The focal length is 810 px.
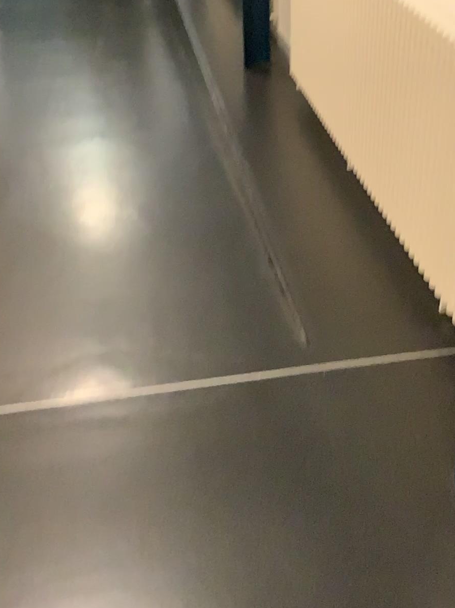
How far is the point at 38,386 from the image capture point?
2.34 m

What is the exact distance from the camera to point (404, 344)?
240 centimetres

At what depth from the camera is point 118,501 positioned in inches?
76.8

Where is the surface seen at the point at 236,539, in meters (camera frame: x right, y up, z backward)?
(0.02, -0.52, -1.84)

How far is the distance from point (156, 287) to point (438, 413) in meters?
1.08

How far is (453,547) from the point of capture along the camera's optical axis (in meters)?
1.79

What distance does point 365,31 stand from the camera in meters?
2.70

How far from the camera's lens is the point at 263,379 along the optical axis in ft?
7.58

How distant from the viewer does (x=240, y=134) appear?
3790mm

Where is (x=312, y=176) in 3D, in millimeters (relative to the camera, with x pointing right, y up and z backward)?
(355, 530, -3342)

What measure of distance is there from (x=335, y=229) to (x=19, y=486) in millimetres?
1491

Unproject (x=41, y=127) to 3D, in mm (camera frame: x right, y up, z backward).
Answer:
(-1008, 960, -4408)

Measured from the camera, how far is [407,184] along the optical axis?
245 centimetres

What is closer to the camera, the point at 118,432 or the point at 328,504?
the point at 328,504

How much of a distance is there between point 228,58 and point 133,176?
1269mm

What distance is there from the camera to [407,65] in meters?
2.33

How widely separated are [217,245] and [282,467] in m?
1.22

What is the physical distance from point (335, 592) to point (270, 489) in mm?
315

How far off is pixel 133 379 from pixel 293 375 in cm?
45
